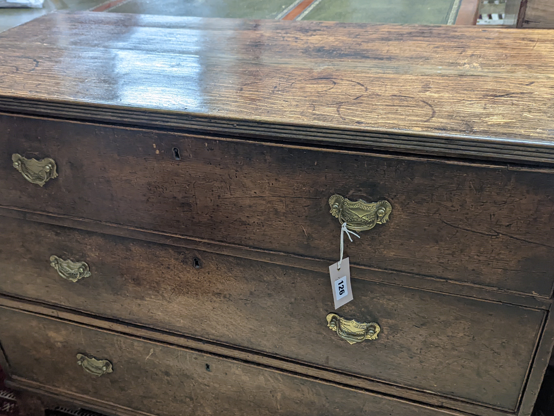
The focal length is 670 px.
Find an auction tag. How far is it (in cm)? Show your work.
Location: (341, 283)
Opposite edges: (342, 305), (343, 259)
Span in pixels = √((343 - 342)² + (305 - 259)²) = 46 px
Physical span ≈ 6.1 cm
Depth = focal length × physical span / span in pixels = 670 × 6.1 / 46 = 88.8 cm
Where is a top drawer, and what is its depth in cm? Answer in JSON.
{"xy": [266, 193], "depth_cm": 86.0}
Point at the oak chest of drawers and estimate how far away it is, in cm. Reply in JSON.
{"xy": [241, 233], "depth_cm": 91.1}
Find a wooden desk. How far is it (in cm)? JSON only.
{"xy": [201, 4], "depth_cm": 160.7}
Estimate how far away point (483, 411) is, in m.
0.939
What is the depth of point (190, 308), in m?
1.041
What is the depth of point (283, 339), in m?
1.004
